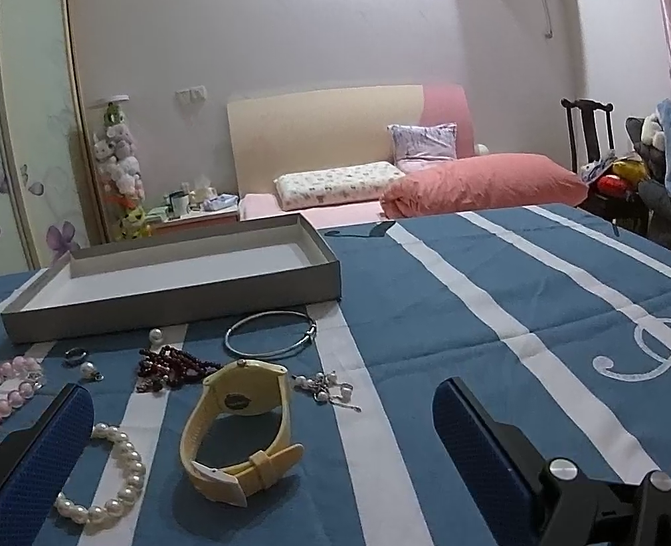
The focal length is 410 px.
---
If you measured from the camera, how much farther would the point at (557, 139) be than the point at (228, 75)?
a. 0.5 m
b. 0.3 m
a. 0.5 m
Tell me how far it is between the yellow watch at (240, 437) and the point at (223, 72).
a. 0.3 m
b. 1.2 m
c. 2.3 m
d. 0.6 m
c. 2.3 m
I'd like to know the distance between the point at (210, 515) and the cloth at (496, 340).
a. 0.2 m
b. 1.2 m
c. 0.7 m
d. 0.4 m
a. 0.2 m
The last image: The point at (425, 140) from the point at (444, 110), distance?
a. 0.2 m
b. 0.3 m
b. 0.3 m
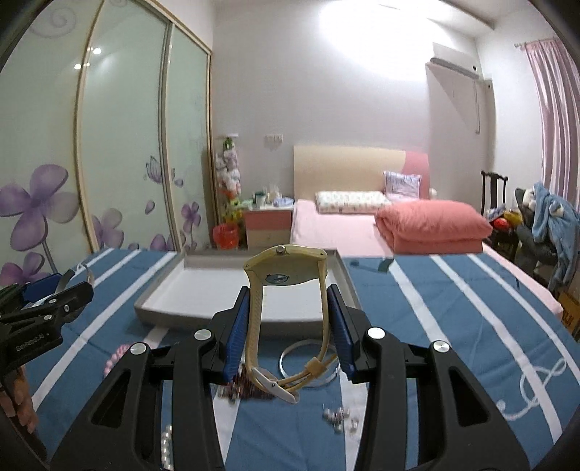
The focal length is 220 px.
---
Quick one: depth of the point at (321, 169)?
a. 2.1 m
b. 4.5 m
a. 2.1 m
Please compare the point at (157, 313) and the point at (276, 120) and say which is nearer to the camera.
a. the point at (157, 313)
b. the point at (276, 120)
a. the point at (157, 313)
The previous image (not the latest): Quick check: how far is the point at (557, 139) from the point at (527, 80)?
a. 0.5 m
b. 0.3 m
a. 0.5 m
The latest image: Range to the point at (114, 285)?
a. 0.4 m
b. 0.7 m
a. 0.4 m
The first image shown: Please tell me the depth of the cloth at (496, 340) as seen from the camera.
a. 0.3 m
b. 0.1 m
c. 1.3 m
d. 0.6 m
a. 0.3 m
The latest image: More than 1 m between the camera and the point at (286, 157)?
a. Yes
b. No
a. Yes
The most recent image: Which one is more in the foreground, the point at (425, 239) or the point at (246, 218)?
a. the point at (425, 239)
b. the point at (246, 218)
a. the point at (425, 239)
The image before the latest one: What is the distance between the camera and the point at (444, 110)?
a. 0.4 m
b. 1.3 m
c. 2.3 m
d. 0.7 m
c. 2.3 m
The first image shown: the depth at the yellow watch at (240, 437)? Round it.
0.2 m
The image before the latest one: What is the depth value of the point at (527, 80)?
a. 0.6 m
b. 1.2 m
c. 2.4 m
c. 2.4 m
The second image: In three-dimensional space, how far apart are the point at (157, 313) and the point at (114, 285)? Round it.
0.2 m
